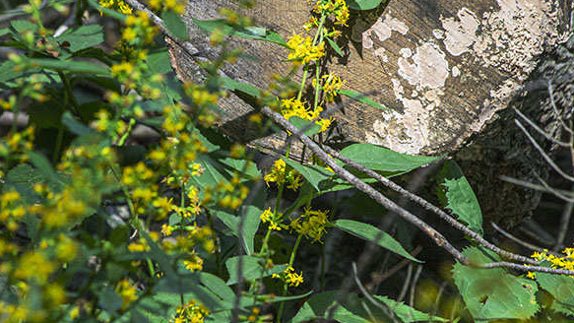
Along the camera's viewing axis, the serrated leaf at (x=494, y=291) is 77 cm out.
